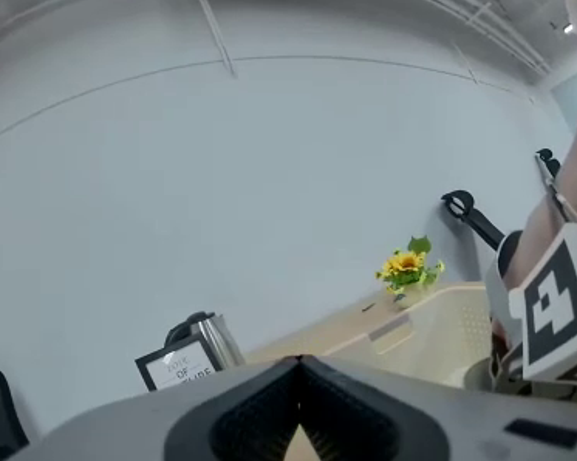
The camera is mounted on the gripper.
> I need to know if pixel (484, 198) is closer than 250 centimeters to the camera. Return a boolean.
true
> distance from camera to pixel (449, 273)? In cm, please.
116.4
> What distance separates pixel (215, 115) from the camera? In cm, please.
99.6
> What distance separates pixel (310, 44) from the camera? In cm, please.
126.5
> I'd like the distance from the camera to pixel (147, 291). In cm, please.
77.6
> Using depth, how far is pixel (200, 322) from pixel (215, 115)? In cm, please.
89.1
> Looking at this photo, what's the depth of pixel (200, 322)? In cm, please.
56.2
